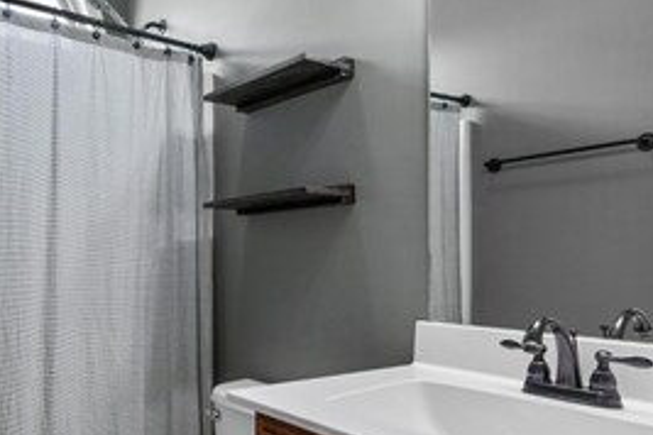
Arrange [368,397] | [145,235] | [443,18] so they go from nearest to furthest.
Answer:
[368,397] < [443,18] < [145,235]

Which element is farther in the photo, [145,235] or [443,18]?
[145,235]

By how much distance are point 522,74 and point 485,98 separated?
0.08m

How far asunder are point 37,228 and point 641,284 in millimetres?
1465

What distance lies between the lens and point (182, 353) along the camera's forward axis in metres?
1.93

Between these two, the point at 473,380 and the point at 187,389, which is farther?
the point at 187,389

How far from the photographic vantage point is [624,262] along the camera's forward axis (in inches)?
48.6

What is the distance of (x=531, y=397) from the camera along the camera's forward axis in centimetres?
117

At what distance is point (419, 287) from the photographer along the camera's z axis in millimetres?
1501

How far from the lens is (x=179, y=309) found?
1.94 metres

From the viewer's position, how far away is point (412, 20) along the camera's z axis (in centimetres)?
157

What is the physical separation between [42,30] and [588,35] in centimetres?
142

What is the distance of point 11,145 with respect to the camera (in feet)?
5.23

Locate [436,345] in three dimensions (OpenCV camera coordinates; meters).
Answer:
(0.23, 0.30, 1.44)

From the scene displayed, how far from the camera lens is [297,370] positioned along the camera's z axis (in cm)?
178

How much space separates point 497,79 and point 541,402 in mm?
687

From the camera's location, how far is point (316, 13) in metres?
1.79

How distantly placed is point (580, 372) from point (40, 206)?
141 centimetres

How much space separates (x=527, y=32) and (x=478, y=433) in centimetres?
83

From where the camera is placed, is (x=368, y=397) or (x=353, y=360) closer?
(x=368, y=397)

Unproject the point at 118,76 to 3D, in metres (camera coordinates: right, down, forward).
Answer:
(-0.70, -0.46, 1.88)

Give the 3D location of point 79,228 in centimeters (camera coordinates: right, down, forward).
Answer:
(-78, 3, 172)

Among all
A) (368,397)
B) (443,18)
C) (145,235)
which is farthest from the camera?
(145,235)
